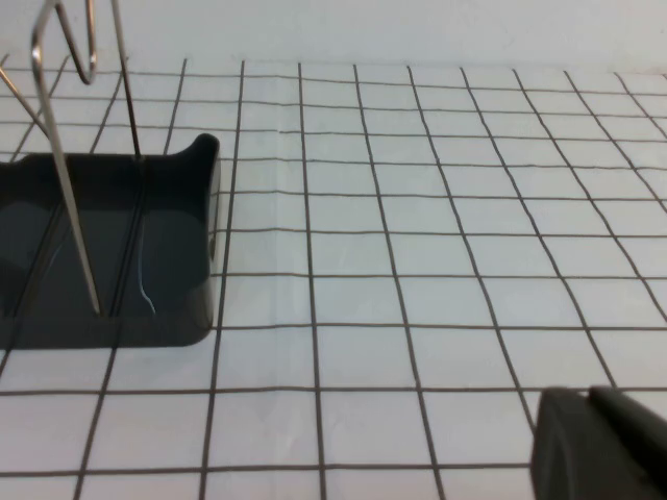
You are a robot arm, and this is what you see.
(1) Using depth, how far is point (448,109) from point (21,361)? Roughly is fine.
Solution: approximately 15 in
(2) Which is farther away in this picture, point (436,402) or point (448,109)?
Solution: point (448,109)
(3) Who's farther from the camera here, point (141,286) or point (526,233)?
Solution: point (526,233)
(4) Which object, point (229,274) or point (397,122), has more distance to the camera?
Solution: point (397,122)
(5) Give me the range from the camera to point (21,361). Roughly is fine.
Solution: approximately 12 in
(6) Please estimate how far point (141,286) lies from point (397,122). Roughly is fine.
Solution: approximately 10 in
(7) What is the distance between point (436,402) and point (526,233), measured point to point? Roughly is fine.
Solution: approximately 6 in
